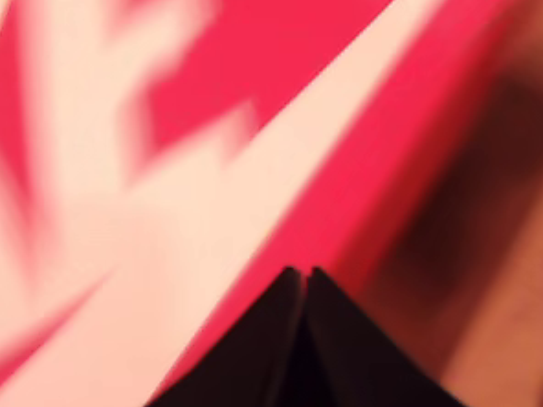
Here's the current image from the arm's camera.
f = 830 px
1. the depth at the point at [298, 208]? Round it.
Somewhere near 21 centimeters.
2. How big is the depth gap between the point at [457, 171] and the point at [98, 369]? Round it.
The point at [457, 171] is 13 centimeters farther back.
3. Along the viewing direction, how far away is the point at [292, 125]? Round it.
Roughly 21 centimeters from the viewpoint.
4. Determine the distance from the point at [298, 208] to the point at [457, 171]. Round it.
About 14 centimeters.
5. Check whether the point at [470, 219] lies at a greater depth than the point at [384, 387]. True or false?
true
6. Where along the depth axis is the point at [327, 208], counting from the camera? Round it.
I'd estimate 20 centimeters.
